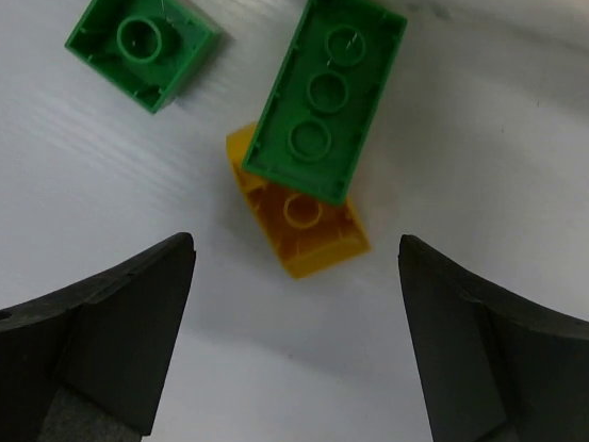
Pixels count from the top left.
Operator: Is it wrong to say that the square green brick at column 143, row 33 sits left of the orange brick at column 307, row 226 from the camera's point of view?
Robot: no
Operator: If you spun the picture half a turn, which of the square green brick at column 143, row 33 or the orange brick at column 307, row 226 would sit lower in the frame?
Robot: the square green brick
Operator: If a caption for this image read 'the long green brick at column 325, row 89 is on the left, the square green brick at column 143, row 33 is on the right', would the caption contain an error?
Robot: yes
